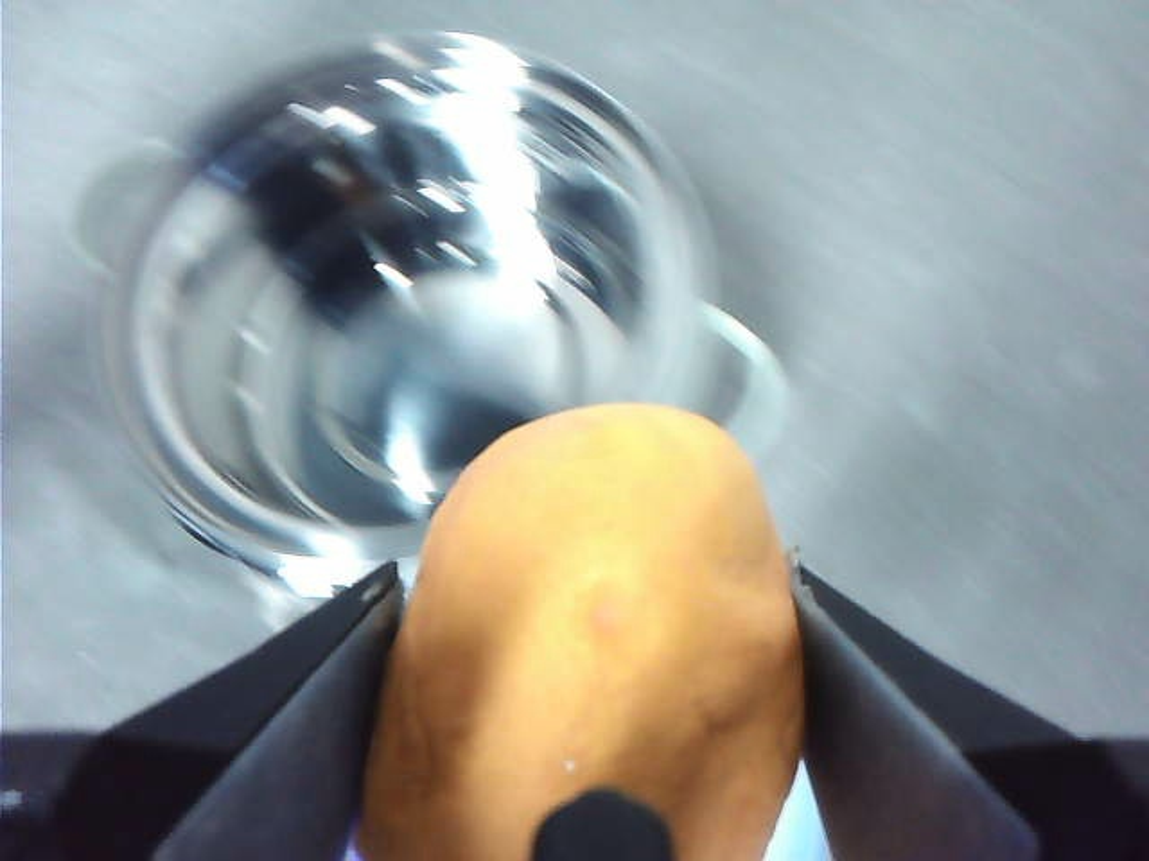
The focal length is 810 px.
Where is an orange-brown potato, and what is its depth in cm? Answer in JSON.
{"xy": [600, 628], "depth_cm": 8.6}
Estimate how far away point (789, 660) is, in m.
0.106
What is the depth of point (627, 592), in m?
0.089
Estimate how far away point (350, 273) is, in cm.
42.2
